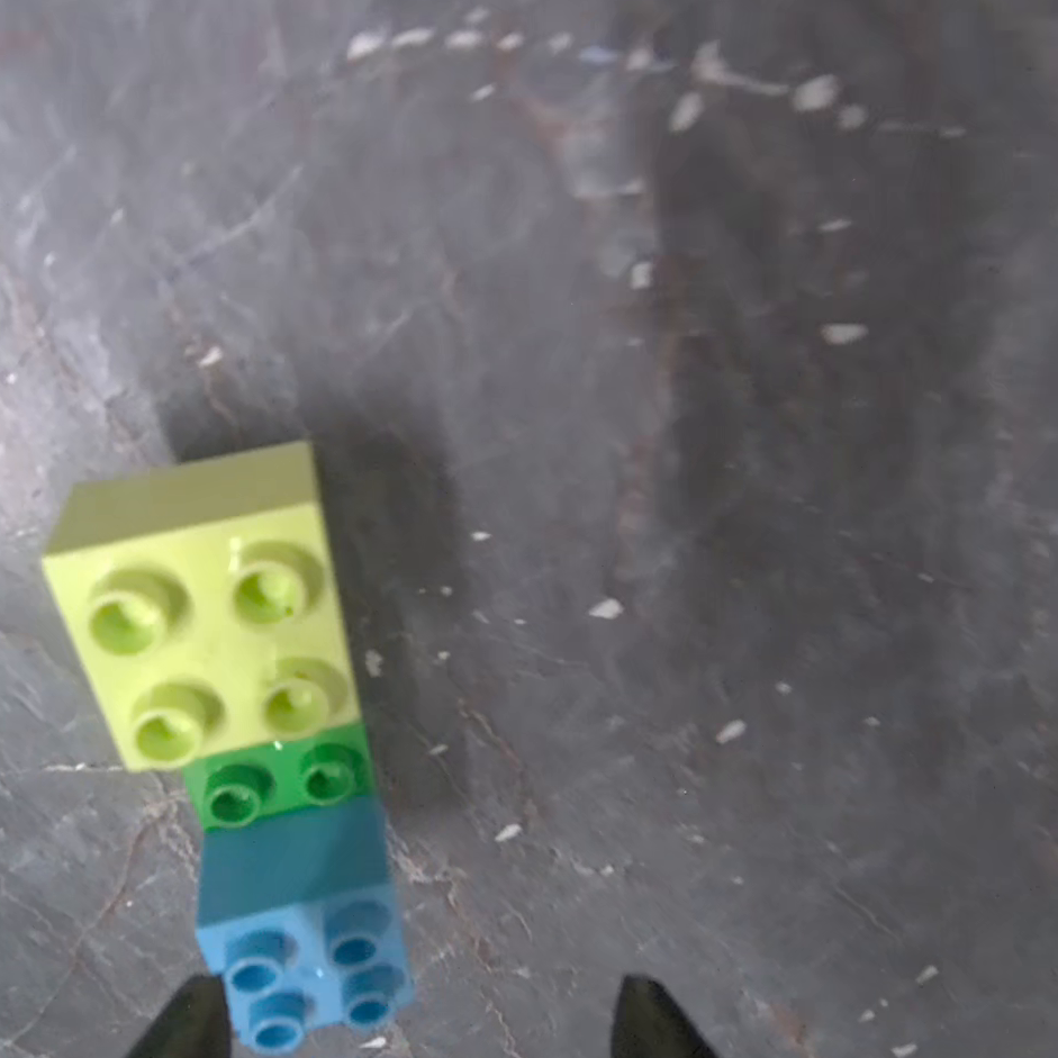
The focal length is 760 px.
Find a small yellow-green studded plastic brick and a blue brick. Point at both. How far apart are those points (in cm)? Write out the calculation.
Small yellow-green studded plastic brick: at (184, 562), depth ≈ 8.8 cm
Blue brick: at (297, 904), depth ≈ 12.1 cm
Gap in the image plane ≈ 5.1 cm
Depth gap = 12.1 − 8.8 = 3.3 cm
Distance = √(gap in the image plane² + depth gap²) = √(5.1² + 3.3²) = 6.1 cm
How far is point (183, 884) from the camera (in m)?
0.167
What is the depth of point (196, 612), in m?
0.091
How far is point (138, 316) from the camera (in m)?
0.110
